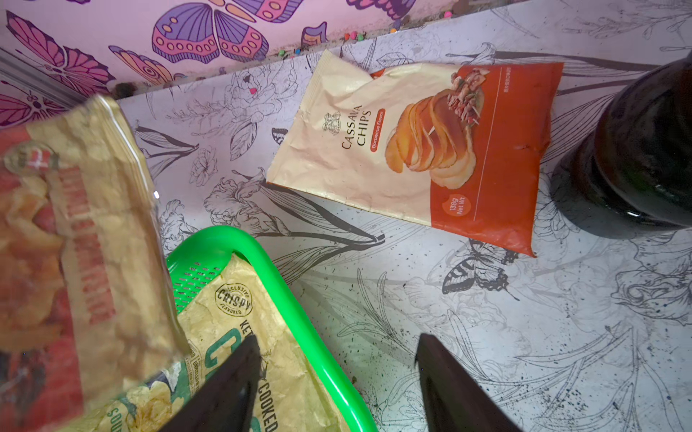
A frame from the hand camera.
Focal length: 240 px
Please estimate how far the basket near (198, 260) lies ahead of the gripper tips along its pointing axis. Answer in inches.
5.4
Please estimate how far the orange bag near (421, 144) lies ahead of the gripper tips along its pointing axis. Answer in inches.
8.5
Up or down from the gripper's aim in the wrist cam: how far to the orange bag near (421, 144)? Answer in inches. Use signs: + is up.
1.1
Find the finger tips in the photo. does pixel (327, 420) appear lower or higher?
lower
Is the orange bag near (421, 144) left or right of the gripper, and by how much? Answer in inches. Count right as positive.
3.6
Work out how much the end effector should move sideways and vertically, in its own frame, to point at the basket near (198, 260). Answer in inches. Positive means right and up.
[-5.7, -2.5]
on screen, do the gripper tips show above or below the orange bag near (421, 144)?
below
